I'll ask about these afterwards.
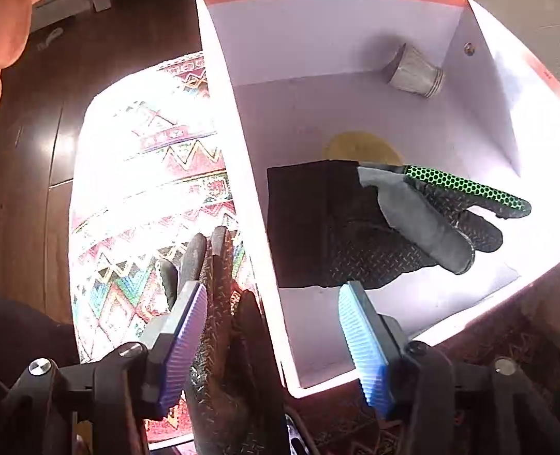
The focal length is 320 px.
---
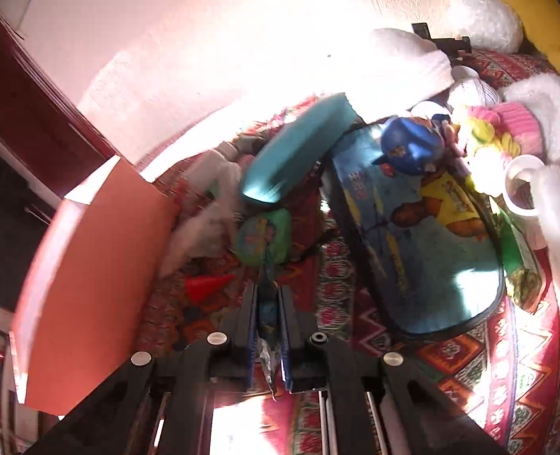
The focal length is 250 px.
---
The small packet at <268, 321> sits 10.2cm from the camera.
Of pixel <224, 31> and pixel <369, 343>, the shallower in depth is pixel <369, 343>.
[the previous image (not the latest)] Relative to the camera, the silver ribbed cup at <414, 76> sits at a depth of 30.2cm.
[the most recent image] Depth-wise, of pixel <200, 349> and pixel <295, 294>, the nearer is pixel <200, 349>.
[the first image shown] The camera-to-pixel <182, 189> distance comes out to 26.0cm.
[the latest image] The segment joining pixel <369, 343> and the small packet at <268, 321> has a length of 8.6cm.
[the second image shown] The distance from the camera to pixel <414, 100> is 18.9cm.
